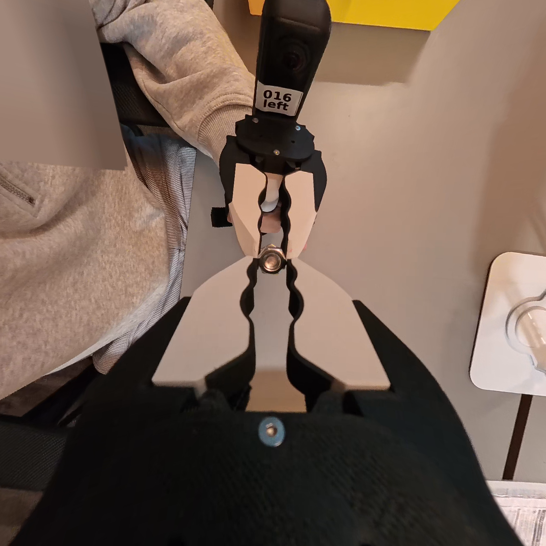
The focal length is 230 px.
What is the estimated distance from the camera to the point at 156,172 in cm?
40.2

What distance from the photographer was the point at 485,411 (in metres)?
0.387

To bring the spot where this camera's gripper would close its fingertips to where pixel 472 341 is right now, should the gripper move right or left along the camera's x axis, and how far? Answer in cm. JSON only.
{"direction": "right", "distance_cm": 32.8}

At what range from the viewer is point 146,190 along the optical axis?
14.27 inches

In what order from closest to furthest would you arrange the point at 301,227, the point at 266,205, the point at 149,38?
the point at 301,227 < the point at 266,205 < the point at 149,38

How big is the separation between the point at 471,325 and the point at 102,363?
0.630 meters

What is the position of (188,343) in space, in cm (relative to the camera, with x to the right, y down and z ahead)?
(-2.8, 2.3, 7.5)

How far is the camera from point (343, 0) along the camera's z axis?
294mm

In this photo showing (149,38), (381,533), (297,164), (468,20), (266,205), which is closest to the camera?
(381,533)

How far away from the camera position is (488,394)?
1.263ft

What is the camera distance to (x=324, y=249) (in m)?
0.356

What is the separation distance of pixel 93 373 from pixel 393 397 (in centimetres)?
63.0

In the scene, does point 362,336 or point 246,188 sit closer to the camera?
point 362,336

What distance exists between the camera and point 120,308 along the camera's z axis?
0.889 feet

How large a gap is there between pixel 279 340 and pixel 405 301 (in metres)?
0.212

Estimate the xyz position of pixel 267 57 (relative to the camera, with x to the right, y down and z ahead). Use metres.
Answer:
(-0.004, -0.154, 0.163)

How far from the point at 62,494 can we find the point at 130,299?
27.6 centimetres

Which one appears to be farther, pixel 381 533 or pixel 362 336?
pixel 362 336

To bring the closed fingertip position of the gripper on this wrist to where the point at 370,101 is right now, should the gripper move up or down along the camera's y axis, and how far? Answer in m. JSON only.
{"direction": "up", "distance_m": 0.248}

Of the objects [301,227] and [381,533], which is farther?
[301,227]

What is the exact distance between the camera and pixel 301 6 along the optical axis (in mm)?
141

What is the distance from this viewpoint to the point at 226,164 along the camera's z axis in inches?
7.63

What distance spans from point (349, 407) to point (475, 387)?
477mm

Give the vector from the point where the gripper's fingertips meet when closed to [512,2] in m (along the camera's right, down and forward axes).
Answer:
(0.351, -0.390, 0.191)

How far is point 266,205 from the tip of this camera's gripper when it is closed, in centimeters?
10.9

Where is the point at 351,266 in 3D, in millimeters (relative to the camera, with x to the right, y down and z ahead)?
(124, -11, 360)

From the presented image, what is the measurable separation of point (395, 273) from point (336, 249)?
4.00 inches
